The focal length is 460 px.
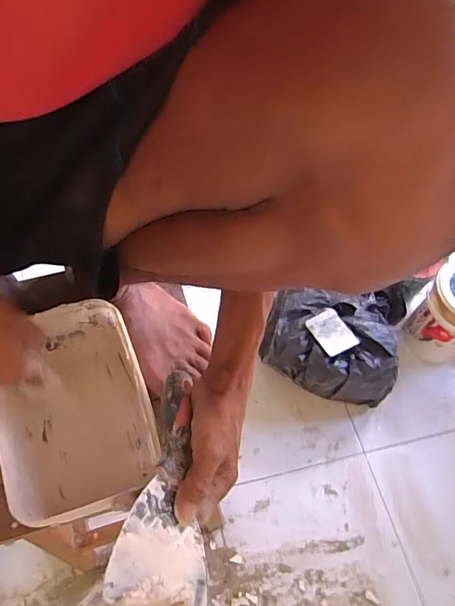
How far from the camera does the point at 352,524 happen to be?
1.090m

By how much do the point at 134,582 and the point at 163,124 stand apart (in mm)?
287

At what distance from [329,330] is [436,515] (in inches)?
20.08

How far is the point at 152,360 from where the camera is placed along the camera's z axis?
1.579ft

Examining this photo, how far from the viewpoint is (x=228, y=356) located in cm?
38.9

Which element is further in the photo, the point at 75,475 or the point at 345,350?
the point at 345,350

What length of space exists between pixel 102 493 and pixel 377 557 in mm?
883

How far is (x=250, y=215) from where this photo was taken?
0.220 meters

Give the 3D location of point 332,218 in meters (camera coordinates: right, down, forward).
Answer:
(0.039, -0.031, 0.184)

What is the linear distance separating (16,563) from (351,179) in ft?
3.891

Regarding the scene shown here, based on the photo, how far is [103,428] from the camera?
474 millimetres

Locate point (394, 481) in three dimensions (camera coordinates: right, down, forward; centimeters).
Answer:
(41.2, 44.7, 114.4)

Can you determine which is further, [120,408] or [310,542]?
[310,542]

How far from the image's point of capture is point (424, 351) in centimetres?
130.0

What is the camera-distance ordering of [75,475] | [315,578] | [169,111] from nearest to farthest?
[169,111], [75,475], [315,578]

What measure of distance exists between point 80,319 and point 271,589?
2.840 feet

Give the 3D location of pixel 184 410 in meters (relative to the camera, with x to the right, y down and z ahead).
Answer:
(-0.038, 0.096, 0.400)

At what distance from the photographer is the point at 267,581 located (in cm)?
100.7

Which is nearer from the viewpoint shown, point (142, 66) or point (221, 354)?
point (142, 66)

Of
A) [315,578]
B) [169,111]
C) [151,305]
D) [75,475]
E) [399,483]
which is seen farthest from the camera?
[399,483]

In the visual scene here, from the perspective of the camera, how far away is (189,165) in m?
0.229

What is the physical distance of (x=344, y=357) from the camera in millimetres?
1081

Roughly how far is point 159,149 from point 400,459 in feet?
3.751
